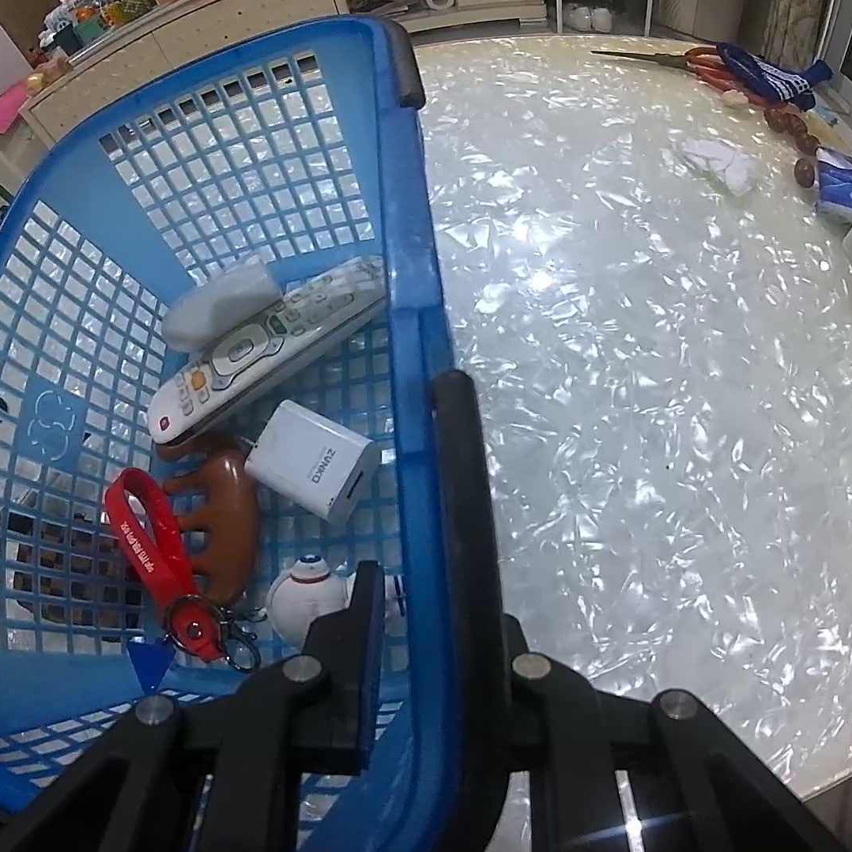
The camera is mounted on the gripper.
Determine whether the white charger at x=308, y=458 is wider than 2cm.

yes

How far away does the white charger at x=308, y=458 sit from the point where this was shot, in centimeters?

19cm

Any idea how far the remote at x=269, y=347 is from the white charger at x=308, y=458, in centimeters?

6cm

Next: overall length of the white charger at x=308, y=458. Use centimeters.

5cm

